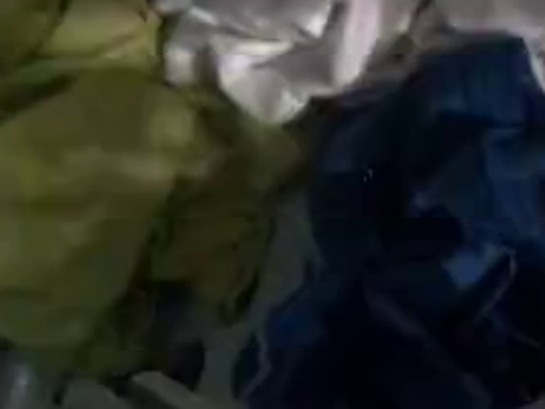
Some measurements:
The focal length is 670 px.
Operator: please estimate depth for the yellow-green garment at 53,173
[inches] A rough figure will do. Number only.
Robot: 15
Operator: please estimate depth for the spot at pixel 82,302
[inches] A rough figure will do. Number only.
Robot: 16
Operator: please estimate depth for the spot at pixel 182,210
[inches] A rough figure will do. Number only.
Robot: 16
Operator: please estimate depth for the spot at pixel 9,180
[inches] A rough figure will do. Number only.
Robot: 15
Operator: please estimate depth for the spot at pixel 190,90
[inches] A rough figure will do. Number only.
Robot: 16
Operator: please estimate depth for the spot at pixel 76,192
[inches] A rough figure will do. Number only.
Robot: 15
Operator: Estimate the camera's range to the spot at pixel 94,180. [inches] A rough figure will do. Number only.
Robot: 15
